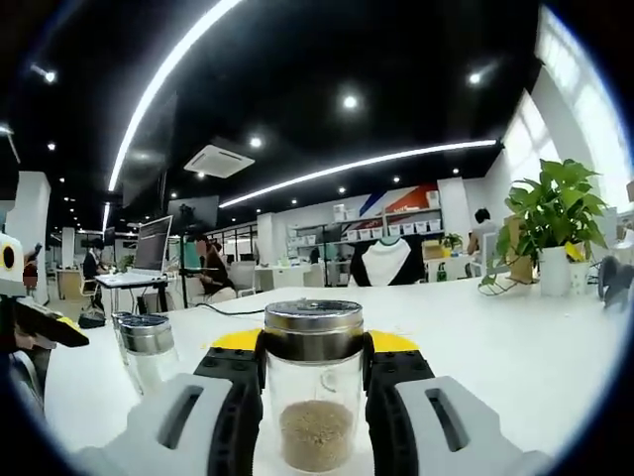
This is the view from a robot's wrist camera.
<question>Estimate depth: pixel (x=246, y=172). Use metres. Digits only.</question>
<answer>4.109</answer>
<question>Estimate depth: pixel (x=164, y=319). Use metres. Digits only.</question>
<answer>0.146</answer>
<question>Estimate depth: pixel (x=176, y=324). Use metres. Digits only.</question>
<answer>0.456</answer>
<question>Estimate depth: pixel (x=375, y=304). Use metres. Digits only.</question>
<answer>0.638</answer>
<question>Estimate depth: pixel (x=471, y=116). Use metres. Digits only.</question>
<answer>2.329</answer>
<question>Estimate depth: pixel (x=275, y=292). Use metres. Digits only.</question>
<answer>1.075</answer>
